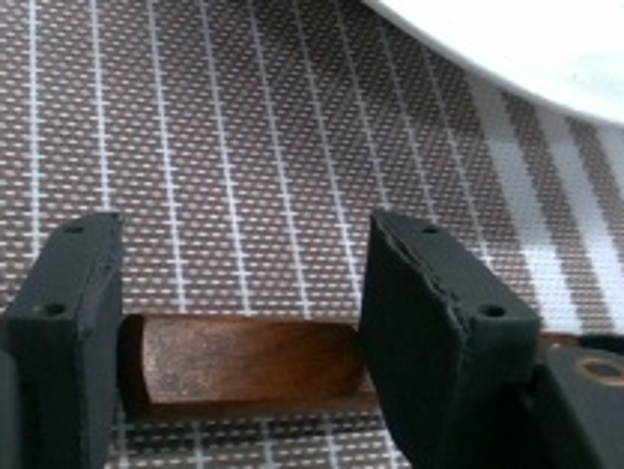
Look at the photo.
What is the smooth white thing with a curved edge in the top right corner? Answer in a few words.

Probably a white plate or bowl

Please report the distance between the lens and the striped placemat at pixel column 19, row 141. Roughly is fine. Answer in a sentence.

It's 11 centimeters away.

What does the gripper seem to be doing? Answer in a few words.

Grasping a brown wooden object

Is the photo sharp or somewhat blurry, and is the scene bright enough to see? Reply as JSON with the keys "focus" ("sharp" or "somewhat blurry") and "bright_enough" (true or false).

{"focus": "somewhat blurry", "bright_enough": true}

